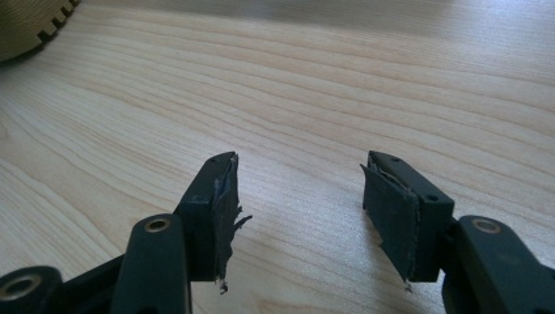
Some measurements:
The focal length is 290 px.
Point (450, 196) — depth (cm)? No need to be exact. around 11 cm
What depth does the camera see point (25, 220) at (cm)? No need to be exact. around 15 cm
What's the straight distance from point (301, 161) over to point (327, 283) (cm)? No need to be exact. around 5 cm
